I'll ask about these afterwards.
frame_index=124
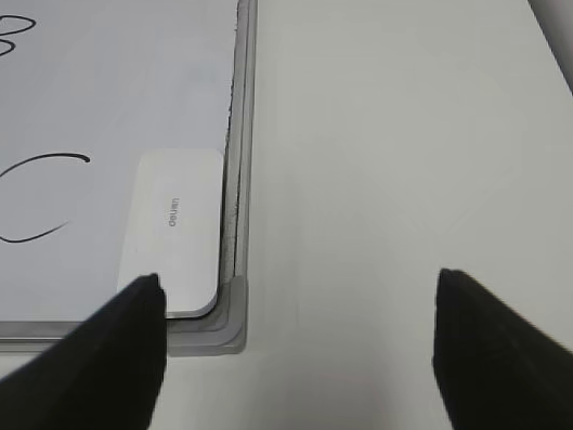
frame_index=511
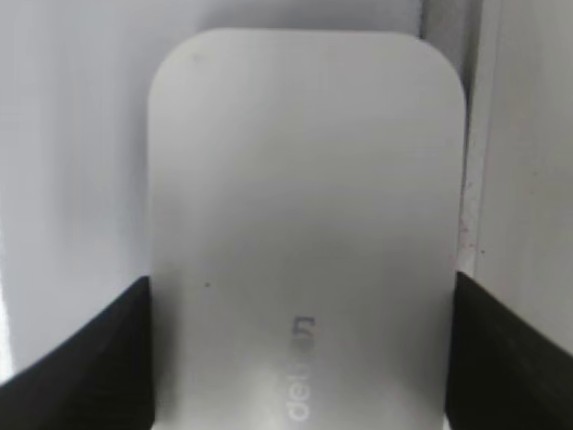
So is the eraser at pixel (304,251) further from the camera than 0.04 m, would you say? yep
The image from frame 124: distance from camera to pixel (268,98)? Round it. 0.49 m
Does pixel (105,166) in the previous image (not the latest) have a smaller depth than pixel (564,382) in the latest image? nope
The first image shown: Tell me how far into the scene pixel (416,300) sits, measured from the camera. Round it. 0.37 m
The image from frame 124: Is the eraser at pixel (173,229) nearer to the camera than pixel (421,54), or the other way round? the eraser at pixel (173,229)
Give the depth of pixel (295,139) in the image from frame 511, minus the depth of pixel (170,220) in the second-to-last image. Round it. -0.25 m
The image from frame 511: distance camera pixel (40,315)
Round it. 0.15 m
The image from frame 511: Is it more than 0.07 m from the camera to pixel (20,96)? yep
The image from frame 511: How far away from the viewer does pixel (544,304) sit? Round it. 0.15 m
